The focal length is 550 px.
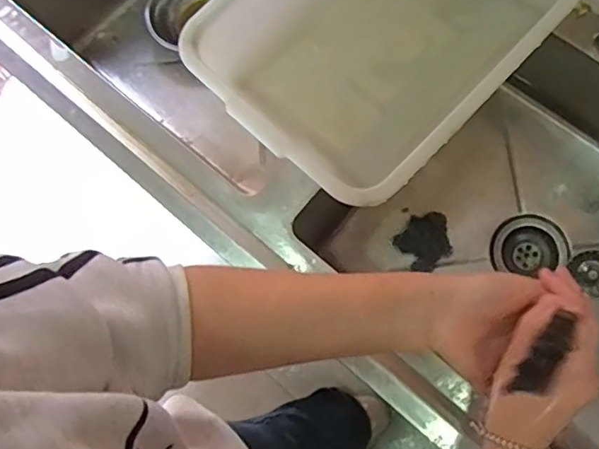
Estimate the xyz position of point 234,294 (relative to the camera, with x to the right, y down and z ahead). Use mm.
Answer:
(-42, 47, 403)

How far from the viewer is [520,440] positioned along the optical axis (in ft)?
1.26

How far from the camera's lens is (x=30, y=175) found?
5.854 feet

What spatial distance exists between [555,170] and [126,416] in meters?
0.68

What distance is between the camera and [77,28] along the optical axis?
973 millimetres

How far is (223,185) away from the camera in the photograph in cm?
68.1

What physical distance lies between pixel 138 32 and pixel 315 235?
0.47 m

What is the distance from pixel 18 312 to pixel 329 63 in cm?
47.9

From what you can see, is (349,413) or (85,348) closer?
(85,348)

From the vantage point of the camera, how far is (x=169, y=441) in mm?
351

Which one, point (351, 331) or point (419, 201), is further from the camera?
point (419, 201)

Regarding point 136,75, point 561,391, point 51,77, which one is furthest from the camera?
point 136,75

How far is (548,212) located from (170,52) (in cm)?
64.7

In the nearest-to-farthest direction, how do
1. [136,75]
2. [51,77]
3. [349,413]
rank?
[51,77] < [136,75] < [349,413]

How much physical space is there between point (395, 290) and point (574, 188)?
0.49 meters

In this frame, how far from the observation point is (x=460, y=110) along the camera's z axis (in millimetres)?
523

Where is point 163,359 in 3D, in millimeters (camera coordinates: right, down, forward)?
(-80, 82, 371)

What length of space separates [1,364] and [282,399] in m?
1.05

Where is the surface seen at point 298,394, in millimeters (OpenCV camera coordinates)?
(8, 367, 1269)

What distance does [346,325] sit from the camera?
0.41 m

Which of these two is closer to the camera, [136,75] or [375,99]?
[375,99]

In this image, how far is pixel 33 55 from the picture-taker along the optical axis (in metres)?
0.75

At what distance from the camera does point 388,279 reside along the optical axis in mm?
407
